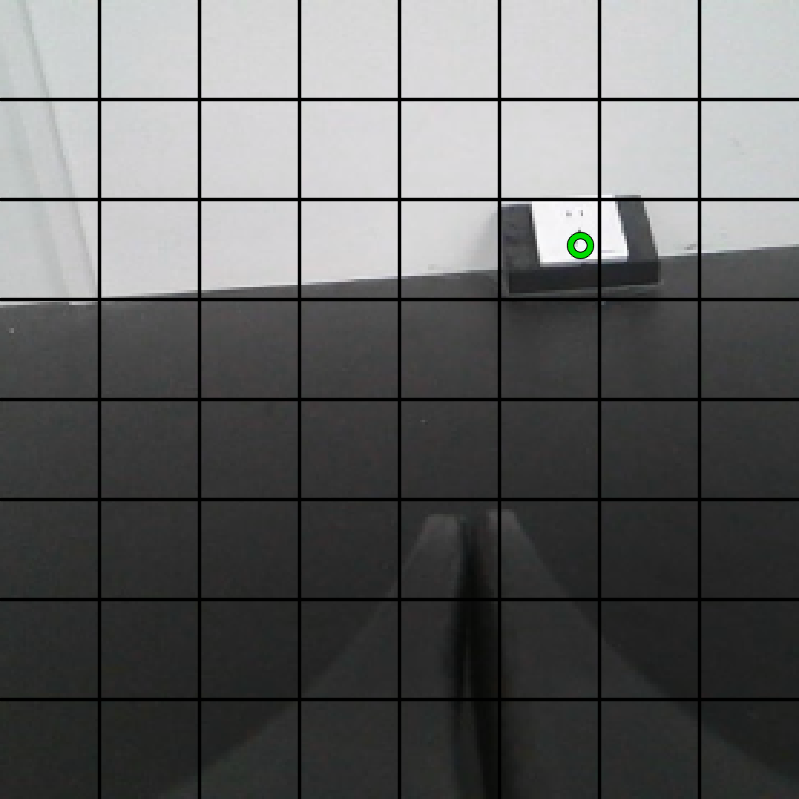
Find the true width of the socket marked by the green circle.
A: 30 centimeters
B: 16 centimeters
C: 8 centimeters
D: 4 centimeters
C
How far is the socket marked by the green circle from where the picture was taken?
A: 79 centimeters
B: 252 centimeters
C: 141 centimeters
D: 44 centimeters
A
